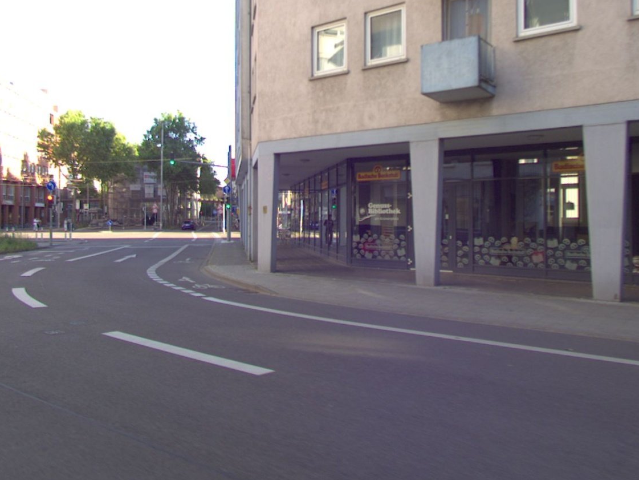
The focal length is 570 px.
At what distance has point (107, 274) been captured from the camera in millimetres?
17157

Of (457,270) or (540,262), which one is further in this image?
(457,270)

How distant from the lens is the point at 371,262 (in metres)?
17.9

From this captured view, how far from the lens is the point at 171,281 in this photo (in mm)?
15700

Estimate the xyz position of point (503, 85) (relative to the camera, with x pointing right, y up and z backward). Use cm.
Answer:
(394, 324, -1230)

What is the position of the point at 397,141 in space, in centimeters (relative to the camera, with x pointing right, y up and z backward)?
(189, 234, -1384)

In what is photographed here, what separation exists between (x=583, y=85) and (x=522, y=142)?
136 inches

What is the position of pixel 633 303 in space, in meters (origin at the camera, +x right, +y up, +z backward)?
(5.70, -1.11, -10.78)

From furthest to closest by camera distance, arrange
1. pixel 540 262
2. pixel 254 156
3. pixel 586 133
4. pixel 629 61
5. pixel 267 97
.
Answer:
1. pixel 254 156
2. pixel 267 97
3. pixel 540 262
4. pixel 586 133
5. pixel 629 61

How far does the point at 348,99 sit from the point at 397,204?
594cm

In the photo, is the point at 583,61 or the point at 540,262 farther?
the point at 540,262

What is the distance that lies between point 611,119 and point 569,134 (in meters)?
2.53

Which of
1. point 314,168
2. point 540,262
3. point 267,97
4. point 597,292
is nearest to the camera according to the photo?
point 597,292

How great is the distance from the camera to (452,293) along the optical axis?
12426 mm

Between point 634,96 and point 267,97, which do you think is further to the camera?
point 267,97

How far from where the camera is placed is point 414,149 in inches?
536

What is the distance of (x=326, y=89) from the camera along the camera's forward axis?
49.3 feet

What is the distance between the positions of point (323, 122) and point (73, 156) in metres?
67.0

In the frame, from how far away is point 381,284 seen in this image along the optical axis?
14.0m

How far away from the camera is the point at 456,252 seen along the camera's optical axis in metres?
16.3

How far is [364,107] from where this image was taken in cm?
1435

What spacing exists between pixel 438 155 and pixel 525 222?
22.3 ft

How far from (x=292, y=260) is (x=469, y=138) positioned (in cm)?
972
